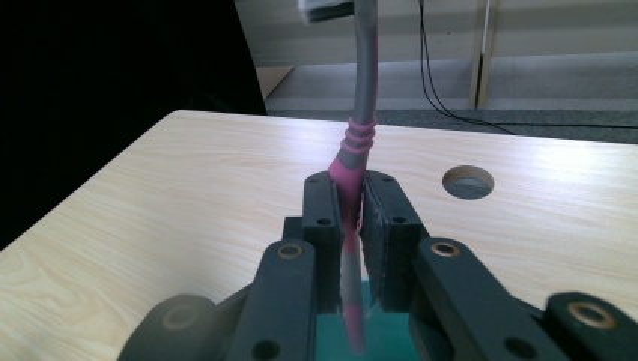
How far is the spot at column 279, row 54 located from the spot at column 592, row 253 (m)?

~1.71 m

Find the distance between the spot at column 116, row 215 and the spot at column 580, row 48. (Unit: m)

~1.60 m

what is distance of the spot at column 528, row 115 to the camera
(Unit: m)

~1.38 m

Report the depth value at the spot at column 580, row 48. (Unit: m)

~1.24 m

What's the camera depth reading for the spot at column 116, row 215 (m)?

~0.45 m

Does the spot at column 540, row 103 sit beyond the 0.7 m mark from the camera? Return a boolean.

True

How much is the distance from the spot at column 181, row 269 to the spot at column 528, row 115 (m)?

~1.52 m

